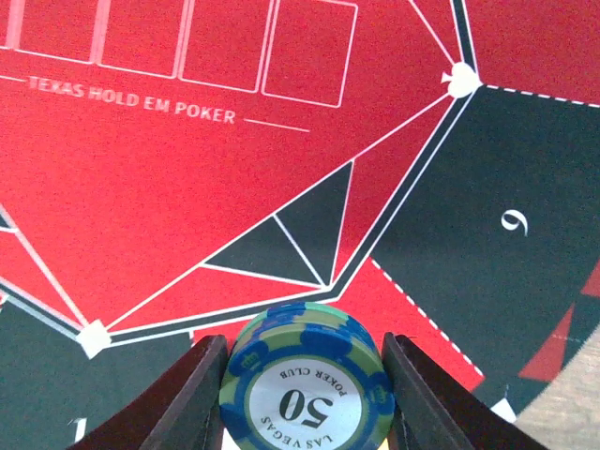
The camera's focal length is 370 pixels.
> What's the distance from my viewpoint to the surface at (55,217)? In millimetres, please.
164 mm
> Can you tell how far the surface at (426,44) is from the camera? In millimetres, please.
160 mm
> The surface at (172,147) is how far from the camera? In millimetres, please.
163 mm
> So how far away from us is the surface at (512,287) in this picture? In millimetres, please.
165 mm
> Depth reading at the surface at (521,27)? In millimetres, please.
159 mm
